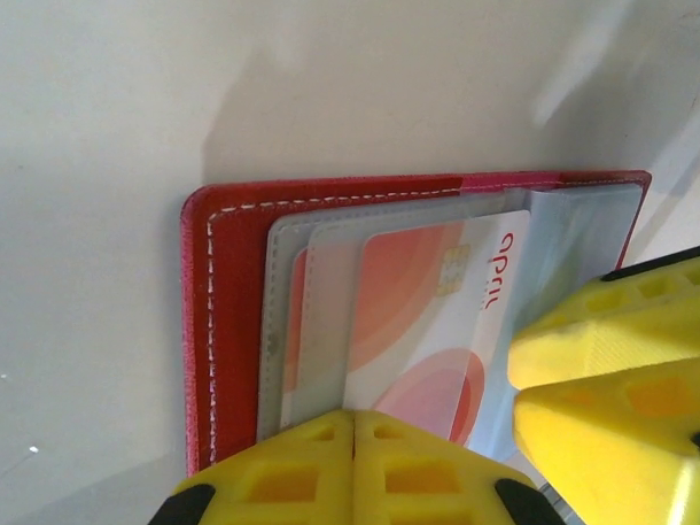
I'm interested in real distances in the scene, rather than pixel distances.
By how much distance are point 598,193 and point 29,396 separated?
14.3 cm

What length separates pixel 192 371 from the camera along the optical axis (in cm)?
7.1

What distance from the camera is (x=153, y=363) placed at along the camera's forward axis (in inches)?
2.74

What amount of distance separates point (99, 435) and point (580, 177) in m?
0.132

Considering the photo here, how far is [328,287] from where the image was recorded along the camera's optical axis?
7.9 cm

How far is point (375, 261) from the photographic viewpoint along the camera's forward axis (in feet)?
0.278

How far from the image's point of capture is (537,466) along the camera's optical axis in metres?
0.098

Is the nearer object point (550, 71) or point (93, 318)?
point (93, 318)

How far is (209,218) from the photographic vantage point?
0.210 ft

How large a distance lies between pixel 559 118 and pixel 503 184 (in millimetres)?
27

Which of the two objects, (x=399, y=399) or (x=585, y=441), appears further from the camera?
(x=399, y=399)

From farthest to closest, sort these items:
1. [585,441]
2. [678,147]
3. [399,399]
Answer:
[678,147] → [399,399] → [585,441]

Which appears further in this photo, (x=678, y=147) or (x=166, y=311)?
(x=678, y=147)

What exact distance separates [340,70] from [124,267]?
0.044 metres

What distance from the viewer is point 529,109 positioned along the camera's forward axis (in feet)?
0.348

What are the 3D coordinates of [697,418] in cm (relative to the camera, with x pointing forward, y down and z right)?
(7.7, 2.7, 6.0)

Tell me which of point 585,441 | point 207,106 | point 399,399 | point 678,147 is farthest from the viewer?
point 678,147

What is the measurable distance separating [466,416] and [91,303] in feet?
0.348

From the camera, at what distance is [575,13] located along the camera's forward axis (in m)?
0.103

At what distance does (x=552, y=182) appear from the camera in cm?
12.1

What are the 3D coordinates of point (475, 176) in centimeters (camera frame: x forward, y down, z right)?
(9.9, -1.9, 2.8)

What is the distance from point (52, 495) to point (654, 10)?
0.581 ft

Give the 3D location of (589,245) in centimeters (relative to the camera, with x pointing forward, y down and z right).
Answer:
(14.4, -0.6, 7.7)
